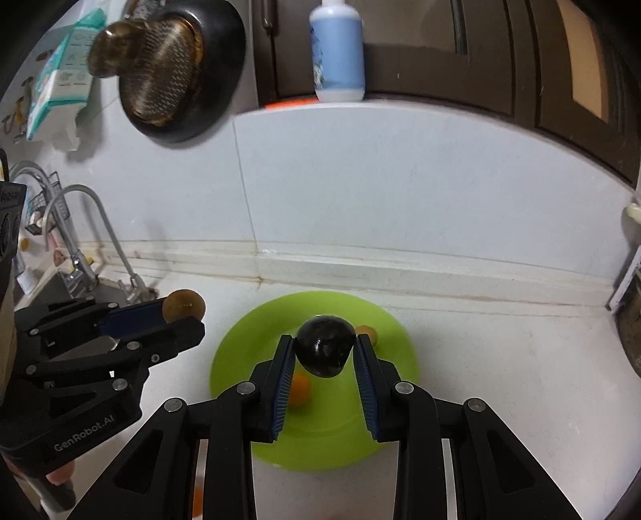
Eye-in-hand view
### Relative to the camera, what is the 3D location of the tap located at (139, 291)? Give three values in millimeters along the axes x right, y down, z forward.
(-325, 29, 346)

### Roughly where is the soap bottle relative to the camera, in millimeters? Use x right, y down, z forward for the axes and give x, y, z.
(26, -221, 196)

